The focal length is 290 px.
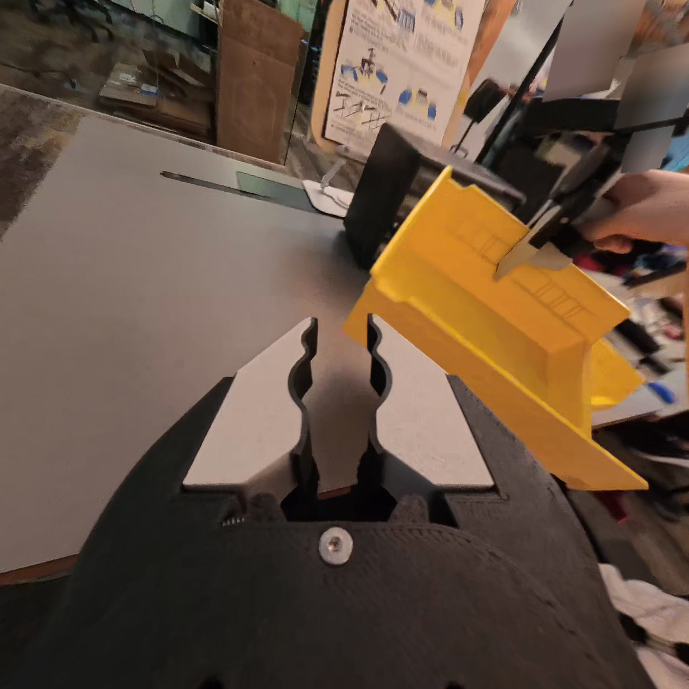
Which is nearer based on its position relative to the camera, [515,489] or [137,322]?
[515,489]

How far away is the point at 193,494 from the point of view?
62mm

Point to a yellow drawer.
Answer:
(484, 298)

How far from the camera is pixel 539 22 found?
3.90 m

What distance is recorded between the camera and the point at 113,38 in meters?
3.39

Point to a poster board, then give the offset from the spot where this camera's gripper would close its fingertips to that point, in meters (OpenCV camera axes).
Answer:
(395, 67), offset (0.098, -0.520, 0.405)

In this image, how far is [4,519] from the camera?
186 mm

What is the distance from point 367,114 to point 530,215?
3.738 feet

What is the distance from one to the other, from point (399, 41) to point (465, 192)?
44.5 cm

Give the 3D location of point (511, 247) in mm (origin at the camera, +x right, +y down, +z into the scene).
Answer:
(200, -117, 346)

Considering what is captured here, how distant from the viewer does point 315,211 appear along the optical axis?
674 millimetres

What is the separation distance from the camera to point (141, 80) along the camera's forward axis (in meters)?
2.48

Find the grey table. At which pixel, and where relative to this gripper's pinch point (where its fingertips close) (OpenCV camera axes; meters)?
(149, 279), offset (-0.241, -0.066, 0.205)

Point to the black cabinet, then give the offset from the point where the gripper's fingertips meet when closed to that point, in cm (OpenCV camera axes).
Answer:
[384, 197], offset (7.0, -24.3, 35.5)

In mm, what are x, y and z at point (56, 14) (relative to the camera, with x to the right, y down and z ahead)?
(-3144, -3594, 3152)

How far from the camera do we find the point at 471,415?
3.15 inches

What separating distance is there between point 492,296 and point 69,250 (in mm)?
527

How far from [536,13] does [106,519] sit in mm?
6357

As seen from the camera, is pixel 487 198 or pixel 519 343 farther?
pixel 519 343

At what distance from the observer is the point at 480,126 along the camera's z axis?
3326 millimetres

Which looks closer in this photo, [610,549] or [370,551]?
[370,551]
